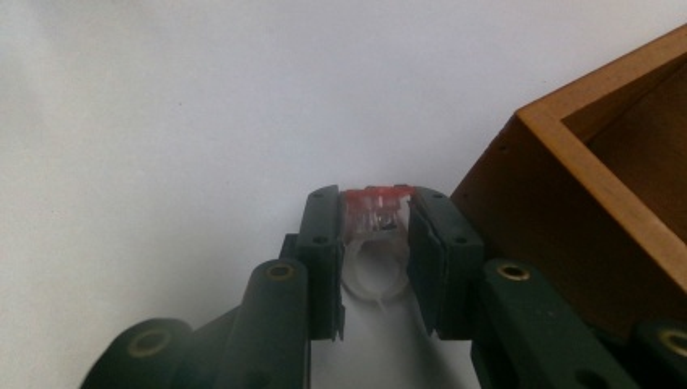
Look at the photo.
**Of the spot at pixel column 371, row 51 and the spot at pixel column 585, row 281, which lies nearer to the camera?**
the spot at pixel column 585, row 281

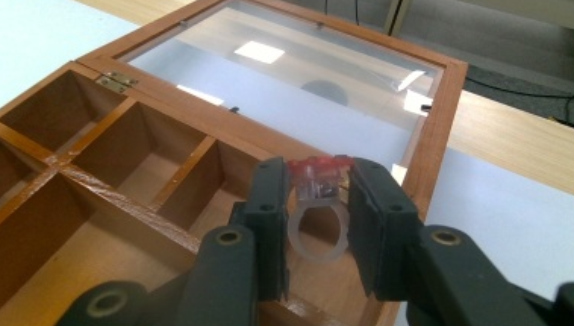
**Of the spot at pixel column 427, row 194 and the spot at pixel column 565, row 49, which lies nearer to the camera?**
the spot at pixel column 427, row 194

